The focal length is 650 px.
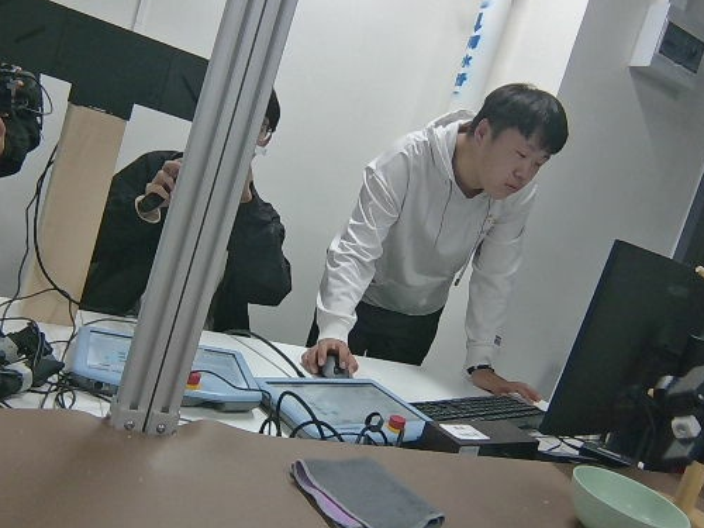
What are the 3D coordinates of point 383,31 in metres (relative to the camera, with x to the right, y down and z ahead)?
(0.135, -0.992, 2.787)

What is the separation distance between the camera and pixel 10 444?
574 millimetres

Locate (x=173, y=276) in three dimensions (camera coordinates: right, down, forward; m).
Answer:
(-0.178, 0.013, 0.648)

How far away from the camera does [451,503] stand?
75.1cm

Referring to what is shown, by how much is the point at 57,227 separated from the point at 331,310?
631 mm

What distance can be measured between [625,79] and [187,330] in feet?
7.783

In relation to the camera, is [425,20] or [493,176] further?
[425,20]

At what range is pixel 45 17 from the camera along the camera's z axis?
41.69 inches

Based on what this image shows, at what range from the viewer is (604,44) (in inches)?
96.61

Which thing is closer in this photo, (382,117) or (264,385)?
(264,385)

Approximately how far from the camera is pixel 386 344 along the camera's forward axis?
1856 mm

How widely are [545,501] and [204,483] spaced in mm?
451

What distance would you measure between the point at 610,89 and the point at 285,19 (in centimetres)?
220.8

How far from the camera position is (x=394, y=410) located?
1215 millimetres

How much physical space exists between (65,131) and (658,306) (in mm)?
1063

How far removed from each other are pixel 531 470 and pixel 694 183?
7.909 ft

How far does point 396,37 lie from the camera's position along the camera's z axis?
2.821 meters

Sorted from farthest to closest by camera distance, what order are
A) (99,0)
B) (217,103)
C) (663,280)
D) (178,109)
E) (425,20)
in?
(425,20) > (99,0) > (178,109) > (663,280) > (217,103)

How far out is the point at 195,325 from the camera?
67.2 cm

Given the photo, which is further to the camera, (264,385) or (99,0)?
(99,0)

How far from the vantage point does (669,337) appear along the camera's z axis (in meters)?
1.188

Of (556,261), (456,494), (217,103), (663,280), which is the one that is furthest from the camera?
(556,261)

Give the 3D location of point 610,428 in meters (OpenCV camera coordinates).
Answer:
(0.445, 0.284, 1.152)
